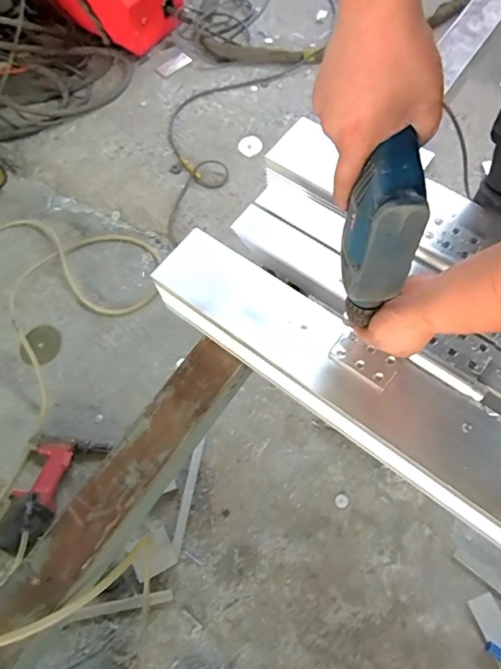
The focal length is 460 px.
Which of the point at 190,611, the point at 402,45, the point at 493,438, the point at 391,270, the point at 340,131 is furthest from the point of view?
the point at 190,611

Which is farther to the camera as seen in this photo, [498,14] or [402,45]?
[498,14]

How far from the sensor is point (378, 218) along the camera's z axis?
0.348 m

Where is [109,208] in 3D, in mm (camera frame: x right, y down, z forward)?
(-429, -383, 1396)

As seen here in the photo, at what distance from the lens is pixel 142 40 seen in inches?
66.59

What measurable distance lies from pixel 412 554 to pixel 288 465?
31.4cm

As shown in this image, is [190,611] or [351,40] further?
[190,611]

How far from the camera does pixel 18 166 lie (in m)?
1.486

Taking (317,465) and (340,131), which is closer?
(340,131)

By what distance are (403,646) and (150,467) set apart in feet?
2.233

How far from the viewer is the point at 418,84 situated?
0.318 metres

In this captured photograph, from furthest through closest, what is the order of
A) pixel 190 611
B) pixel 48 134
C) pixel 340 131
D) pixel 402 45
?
1. pixel 48 134
2. pixel 190 611
3. pixel 340 131
4. pixel 402 45

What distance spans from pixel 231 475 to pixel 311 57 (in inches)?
54.99

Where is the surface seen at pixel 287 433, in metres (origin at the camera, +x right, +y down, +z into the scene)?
(0.086, 0.233, 1.077)

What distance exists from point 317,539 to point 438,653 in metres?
0.307

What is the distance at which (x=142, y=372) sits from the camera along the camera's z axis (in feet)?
3.864

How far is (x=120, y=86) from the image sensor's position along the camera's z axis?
1596 millimetres

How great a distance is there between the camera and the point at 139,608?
3.124 feet

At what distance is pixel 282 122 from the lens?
58.21 inches

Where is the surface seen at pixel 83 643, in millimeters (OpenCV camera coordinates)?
(-349, 644, 955)

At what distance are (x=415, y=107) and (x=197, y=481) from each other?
91.5 cm

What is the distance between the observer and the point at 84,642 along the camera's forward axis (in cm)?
95.5

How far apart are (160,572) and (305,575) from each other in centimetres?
30.7
